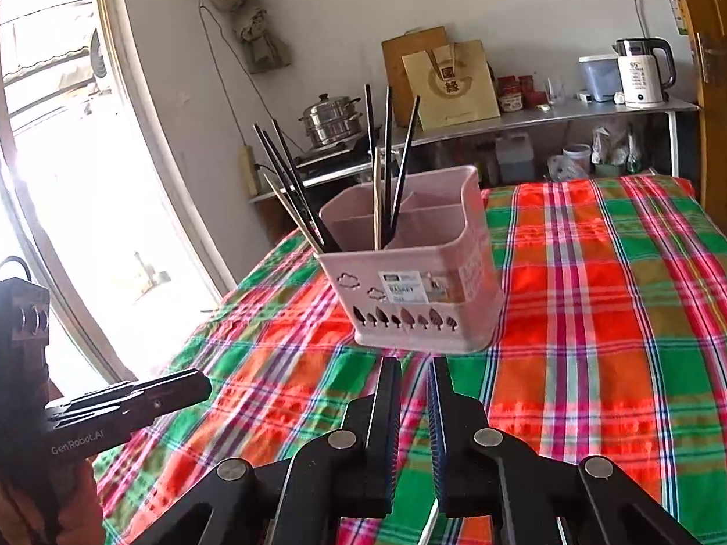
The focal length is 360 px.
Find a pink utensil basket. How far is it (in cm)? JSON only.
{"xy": [428, 291], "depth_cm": 29.1}
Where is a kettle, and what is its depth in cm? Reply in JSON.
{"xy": [644, 89], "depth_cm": 84.0}
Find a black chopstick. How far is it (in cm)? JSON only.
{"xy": [395, 215], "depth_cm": 31.0}
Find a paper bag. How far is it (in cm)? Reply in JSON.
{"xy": [450, 76], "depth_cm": 118.0}
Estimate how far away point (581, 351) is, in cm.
26.5
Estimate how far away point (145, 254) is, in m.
3.100
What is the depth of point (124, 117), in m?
1.010
